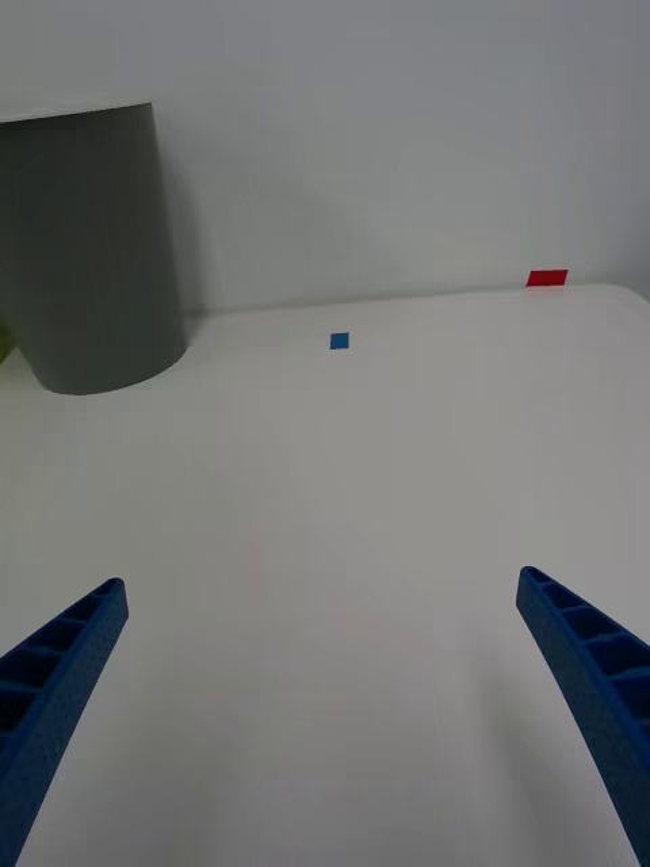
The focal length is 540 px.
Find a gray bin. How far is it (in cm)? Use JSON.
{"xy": [95, 259], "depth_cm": 47.1}
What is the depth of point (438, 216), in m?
0.580
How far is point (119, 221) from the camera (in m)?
0.465
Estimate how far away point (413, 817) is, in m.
0.203
